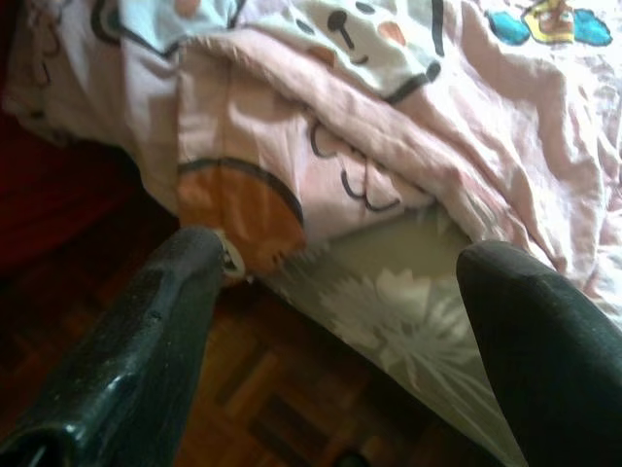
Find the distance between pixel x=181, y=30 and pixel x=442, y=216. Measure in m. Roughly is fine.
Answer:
0.30 metres
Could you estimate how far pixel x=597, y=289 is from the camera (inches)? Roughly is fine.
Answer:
12 inches
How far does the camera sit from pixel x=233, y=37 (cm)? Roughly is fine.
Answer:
33 centimetres
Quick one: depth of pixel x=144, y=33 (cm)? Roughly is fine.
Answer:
37 centimetres
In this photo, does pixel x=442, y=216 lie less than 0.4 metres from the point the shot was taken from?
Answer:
yep
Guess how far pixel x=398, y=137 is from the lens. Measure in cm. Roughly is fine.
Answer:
31 centimetres
